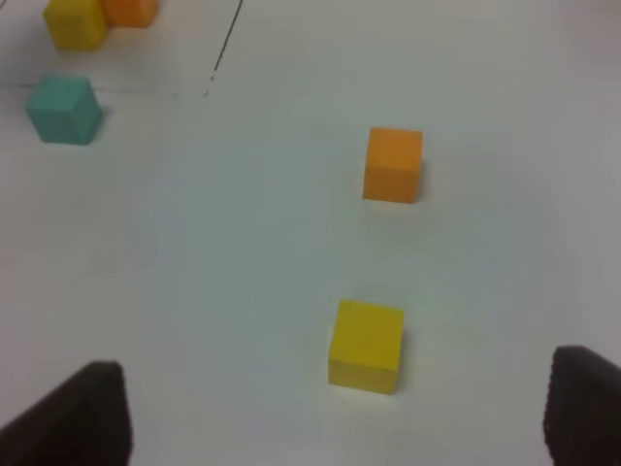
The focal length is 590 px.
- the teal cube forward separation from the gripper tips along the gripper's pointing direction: 0.390 m
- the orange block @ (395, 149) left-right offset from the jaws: 0.070 m to the right
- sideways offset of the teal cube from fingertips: 0.191 m to the left
